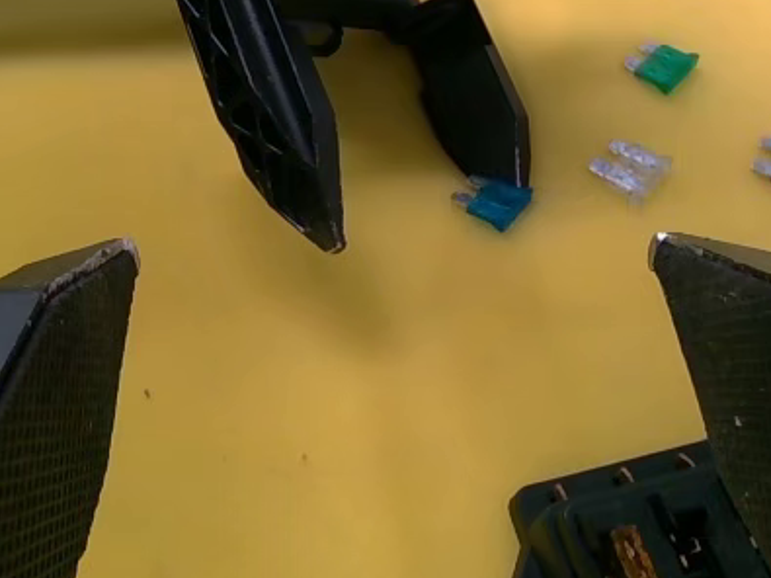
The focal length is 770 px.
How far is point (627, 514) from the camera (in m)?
0.14
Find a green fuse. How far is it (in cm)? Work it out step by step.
Pixel: (664, 65)
Edges: (641, 50), (686, 77)
Size in pixels = sqrt((686 - 641)^2 + (77 - 50)^2) = 52 px
Physical size: about 1.8 cm
Distance = focal length * physical size / size in pixels = 770 * 1.8 / 52 = 26.7 cm
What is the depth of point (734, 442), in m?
0.09
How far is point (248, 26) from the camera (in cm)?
19.3
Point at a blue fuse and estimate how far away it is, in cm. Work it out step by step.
Pixel: (498, 202)
Edges: (473, 185), (520, 213)
Size in pixels = sqrt((520 - 473)^2 + (213 - 185)^2) = 55 px
Physical size: about 1.5 cm
Distance = focal length * physical size / size in pixels = 770 * 1.5 / 55 = 21.0 cm
